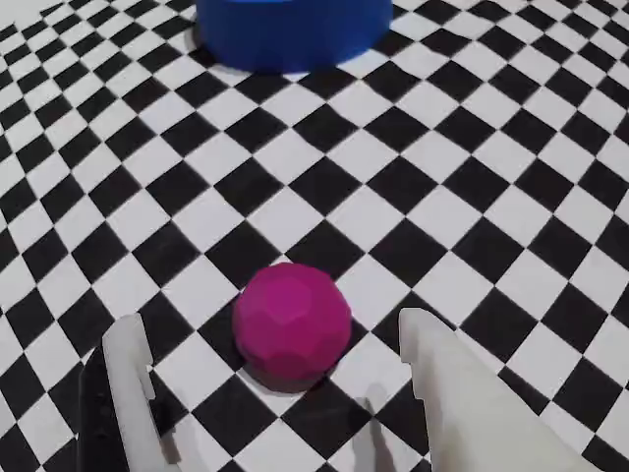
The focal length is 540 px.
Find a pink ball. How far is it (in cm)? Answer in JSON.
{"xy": [291, 312], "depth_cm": 13.8}
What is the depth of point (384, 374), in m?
0.161
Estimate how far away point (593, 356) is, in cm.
16.1
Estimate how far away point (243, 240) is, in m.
0.186
